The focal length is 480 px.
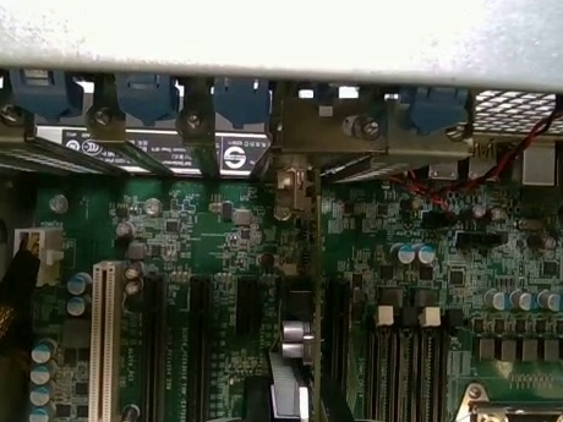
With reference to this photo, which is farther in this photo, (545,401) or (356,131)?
(545,401)

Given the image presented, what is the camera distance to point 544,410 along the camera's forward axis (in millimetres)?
231

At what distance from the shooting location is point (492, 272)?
23.2cm

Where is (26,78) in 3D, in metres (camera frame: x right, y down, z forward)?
(-0.050, -0.026, 0.092)

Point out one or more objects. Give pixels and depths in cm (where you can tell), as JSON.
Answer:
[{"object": "green motherboard", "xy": [218, 236], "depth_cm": 21.8}, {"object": "gpu", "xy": [288, 396]}]

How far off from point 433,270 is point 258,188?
90 millimetres

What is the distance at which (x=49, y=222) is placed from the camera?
20.9cm

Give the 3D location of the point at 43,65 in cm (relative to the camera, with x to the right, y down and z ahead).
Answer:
(-3.4, -2.1, 6.6)

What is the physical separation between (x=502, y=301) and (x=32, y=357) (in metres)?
0.212

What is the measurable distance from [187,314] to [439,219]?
123 mm

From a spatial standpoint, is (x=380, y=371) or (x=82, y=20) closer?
(x=82, y=20)

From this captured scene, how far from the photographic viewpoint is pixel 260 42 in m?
0.069

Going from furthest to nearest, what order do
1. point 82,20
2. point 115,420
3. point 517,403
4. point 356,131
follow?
point 517,403, point 115,420, point 356,131, point 82,20

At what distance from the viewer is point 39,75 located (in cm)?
9.1

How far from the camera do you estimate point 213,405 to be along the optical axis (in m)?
0.216

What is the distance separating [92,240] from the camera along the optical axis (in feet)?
0.692

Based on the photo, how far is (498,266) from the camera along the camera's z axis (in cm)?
23.2

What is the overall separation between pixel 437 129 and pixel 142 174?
13.6 cm
